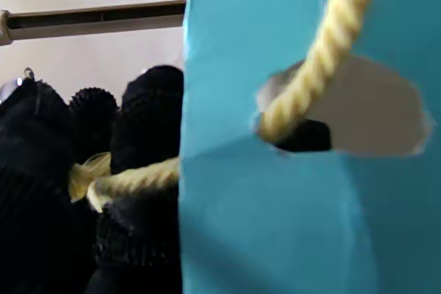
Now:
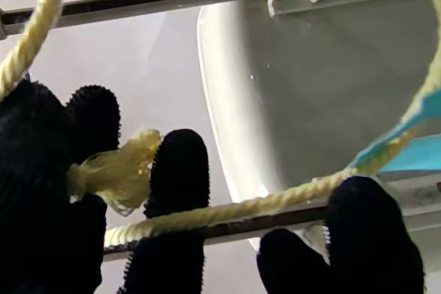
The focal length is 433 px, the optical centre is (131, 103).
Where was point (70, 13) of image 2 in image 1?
[82, 20]
